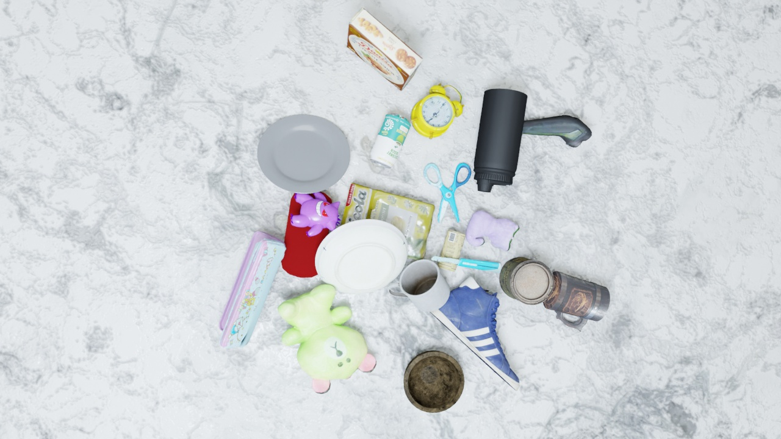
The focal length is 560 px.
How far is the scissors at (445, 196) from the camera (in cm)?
114.8
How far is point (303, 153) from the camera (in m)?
1.083
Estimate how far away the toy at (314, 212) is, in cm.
105.7
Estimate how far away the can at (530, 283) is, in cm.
113.2
